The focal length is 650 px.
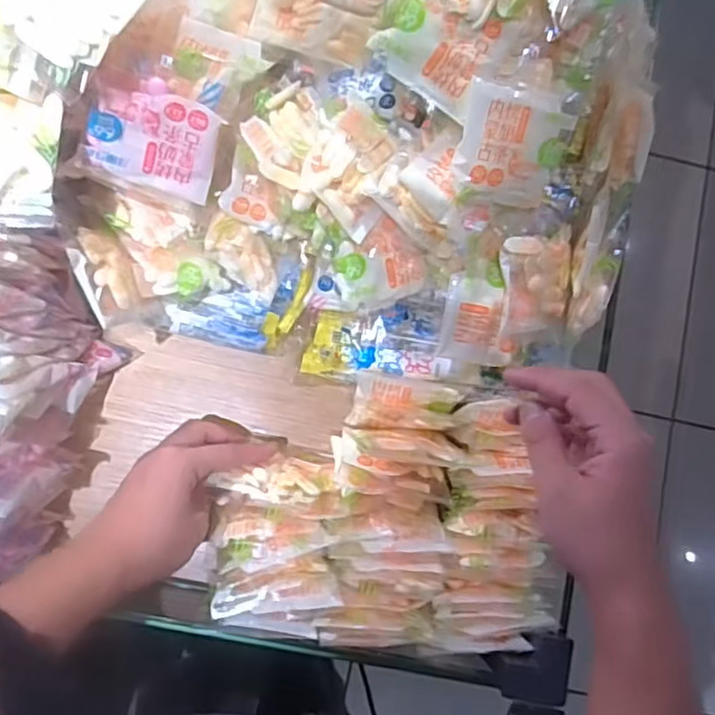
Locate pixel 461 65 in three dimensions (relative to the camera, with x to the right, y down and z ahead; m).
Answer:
(0.069, -0.193, 0.431)

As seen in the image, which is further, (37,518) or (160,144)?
(37,518)

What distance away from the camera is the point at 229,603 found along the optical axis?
47.1 cm

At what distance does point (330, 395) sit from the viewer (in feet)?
1.918

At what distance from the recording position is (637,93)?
0.483 m

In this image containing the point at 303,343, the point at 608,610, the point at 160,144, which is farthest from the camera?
the point at 303,343

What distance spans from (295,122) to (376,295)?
0.471 ft

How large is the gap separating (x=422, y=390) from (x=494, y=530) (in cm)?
12.1

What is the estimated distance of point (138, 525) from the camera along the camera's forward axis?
1.358 feet

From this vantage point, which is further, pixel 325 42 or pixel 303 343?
pixel 303 343

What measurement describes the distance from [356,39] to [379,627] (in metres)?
0.418

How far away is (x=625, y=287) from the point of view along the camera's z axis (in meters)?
1.612

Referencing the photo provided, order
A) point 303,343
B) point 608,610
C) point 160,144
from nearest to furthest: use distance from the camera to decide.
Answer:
point 608,610 → point 160,144 → point 303,343

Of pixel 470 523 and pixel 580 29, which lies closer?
pixel 580 29

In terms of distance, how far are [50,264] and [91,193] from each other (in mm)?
61

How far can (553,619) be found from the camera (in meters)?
0.486

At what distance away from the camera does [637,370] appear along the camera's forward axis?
61.21 inches

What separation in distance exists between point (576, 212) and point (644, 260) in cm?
115.5

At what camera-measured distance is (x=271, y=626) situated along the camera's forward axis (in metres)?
0.469

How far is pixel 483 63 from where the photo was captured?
1.415 ft

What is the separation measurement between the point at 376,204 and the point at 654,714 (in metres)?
0.359

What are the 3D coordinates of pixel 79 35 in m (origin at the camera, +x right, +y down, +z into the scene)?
(-0.148, -0.171, 0.346)

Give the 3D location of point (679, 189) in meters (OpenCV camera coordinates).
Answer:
(0.757, -0.395, 1.526)
